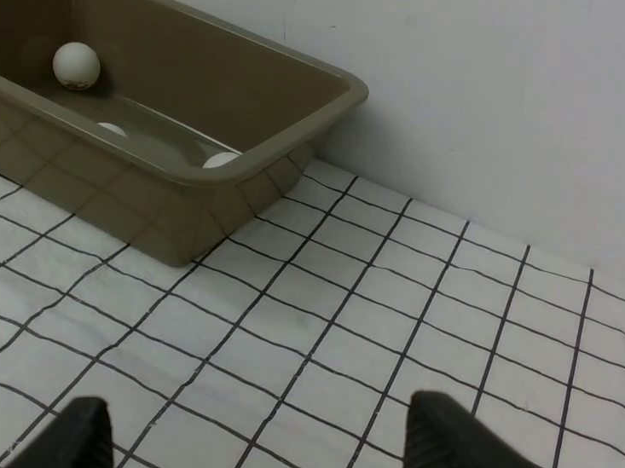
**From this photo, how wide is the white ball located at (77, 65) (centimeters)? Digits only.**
4.0

